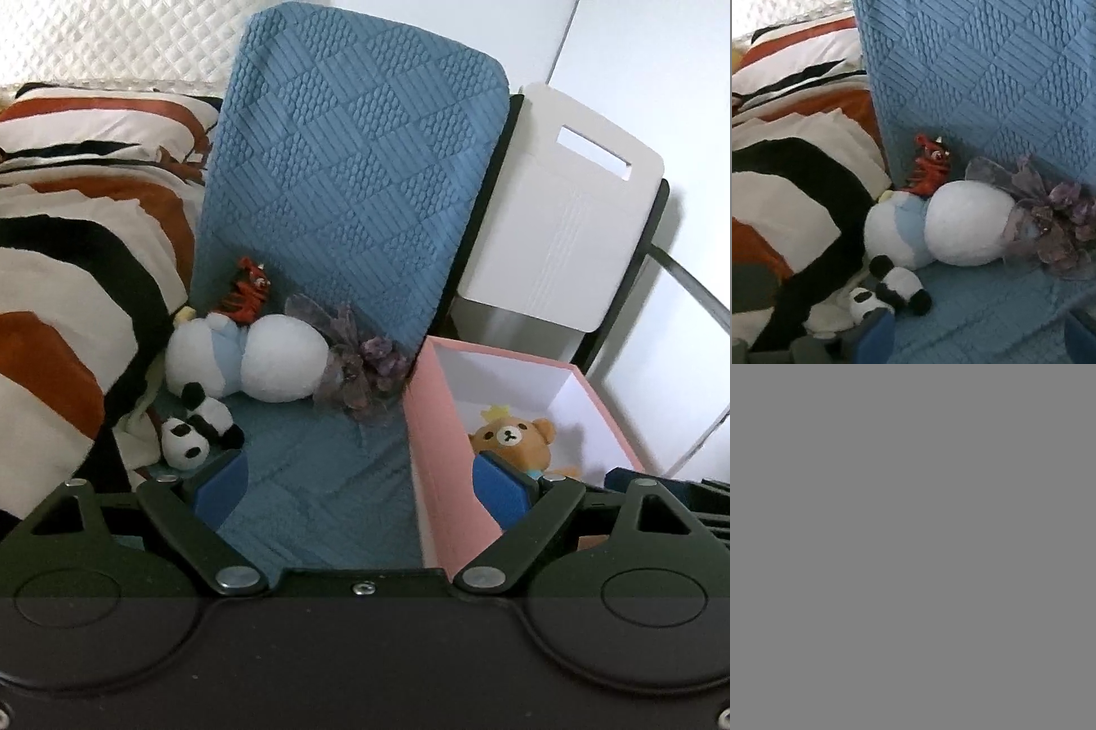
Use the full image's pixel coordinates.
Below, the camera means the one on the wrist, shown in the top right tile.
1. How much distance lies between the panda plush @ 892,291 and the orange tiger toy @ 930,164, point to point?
approximately 7.0 inches
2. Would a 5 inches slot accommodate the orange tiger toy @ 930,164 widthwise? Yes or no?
yes
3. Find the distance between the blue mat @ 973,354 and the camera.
approximately 17.6 inches
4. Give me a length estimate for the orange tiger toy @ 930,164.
approximately 3.1 inches
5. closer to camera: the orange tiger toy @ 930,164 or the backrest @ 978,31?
the backrest
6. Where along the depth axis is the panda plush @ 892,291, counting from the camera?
approximately 20.5 inches
